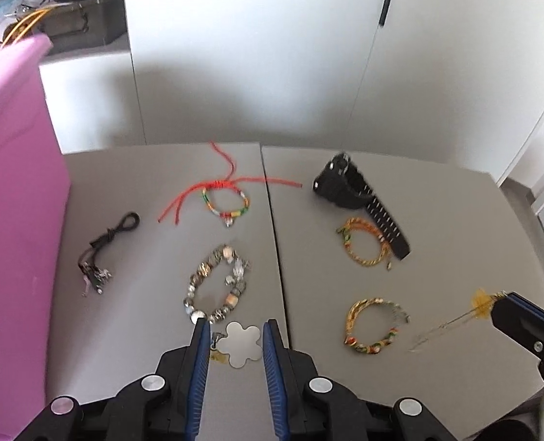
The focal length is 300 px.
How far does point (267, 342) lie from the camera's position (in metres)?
0.104

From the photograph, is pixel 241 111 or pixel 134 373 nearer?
pixel 134 373

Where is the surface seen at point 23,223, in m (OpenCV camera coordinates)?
(-0.189, -0.003, 0.171)

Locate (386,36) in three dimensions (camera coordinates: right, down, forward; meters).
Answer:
(0.234, -0.368, 0.481)

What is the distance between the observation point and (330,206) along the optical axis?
1.109 feet

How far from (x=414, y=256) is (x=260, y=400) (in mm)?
227

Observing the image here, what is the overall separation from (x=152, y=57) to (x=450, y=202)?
2.088ft

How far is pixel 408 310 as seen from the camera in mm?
270

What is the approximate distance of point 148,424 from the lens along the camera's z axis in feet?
0.187

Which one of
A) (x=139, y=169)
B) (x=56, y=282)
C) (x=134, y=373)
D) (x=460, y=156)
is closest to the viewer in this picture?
(x=134, y=373)

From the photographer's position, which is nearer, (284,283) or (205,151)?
(284,283)

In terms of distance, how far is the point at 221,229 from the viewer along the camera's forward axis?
0.966 ft

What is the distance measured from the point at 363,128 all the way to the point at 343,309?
523mm

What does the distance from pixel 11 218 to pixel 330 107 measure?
2.055 ft

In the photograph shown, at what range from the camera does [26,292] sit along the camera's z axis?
164mm

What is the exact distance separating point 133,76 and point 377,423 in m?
0.740

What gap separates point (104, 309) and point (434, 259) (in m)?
0.354

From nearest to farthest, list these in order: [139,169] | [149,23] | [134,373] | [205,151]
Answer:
[134,373], [139,169], [205,151], [149,23]

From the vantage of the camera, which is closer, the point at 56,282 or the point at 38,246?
the point at 38,246

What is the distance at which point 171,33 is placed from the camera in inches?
19.98

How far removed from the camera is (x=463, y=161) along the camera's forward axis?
68.2 cm

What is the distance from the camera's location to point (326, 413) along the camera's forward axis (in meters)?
0.066

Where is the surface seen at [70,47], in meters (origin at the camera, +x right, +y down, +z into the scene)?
(-0.507, -0.484, 0.558)
